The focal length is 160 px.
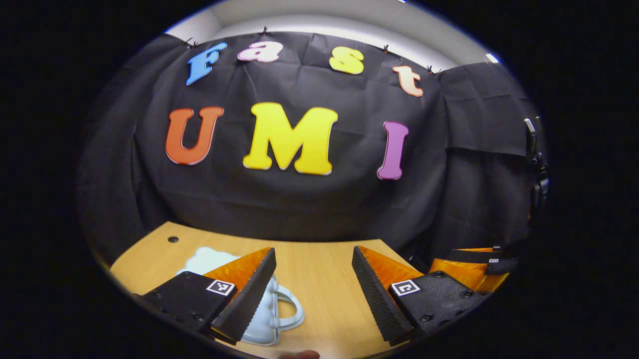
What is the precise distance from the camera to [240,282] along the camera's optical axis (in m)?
0.068

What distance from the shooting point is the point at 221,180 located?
0.568 meters

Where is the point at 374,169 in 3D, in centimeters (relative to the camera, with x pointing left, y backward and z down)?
(-25.1, -66.7, -5.9)

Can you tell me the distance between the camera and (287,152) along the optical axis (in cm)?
60.1

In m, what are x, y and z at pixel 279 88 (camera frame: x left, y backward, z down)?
(0.158, -0.550, -0.444)

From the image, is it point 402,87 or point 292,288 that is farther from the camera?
point 402,87

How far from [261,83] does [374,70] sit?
0.594m

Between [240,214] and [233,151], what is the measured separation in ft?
0.969

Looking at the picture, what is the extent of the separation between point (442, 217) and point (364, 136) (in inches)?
25.48

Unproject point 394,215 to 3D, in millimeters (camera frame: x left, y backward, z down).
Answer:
(-394, -736, 199)

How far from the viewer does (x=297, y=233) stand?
0.669 metres

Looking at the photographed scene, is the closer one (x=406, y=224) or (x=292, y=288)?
(x=292, y=288)

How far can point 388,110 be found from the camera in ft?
2.163

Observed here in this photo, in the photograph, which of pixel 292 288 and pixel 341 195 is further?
pixel 341 195

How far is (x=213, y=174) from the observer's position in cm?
55.7

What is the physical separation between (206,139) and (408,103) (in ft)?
3.278

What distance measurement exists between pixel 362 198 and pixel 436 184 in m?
0.438

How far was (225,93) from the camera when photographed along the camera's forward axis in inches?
19.90

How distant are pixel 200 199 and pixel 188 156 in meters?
0.223

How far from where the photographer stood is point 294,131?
593mm

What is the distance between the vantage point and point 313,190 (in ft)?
2.097
